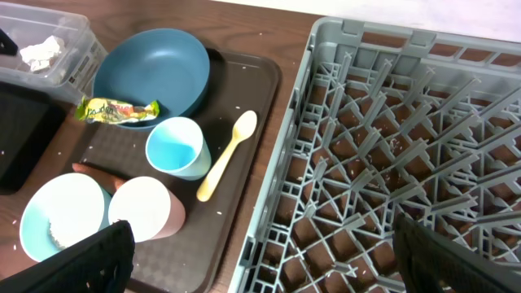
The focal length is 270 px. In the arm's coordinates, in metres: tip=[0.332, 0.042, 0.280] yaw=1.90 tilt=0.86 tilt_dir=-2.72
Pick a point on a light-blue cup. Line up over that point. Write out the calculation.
Light-blue cup: at (176, 149)
Where the gripper would land: (280, 259)
Offset right in the image ≈ -0.146 m
Offset up in the image ≈ 0.146 m
Image right, in the arm's axes = (cos(yaw), sin(yaw)) = (cos(1.90), sin(1.90)) = (-0.323, 0.946)
Image up, in the arm's axes = (-sin(yaw), cos(yaw)) = (-0.946, -0.323)
Move = offset right * image right + offset up * image up = -0.146 * (-0.323, 0.946) + 0.146 * (-0.946, -0.323) = (-0.091, -0.185) m
Goal = tip + move = (0.332, 0.042) + (-0.091, -0.185) = (0.241, -0.143) m
Distance to move = sqrt((-0.091)^2 + (-0.185)^2) = 0.206 m
Lined up to begin with (within 0.02 m)? 0.206 >= 0.02, so no
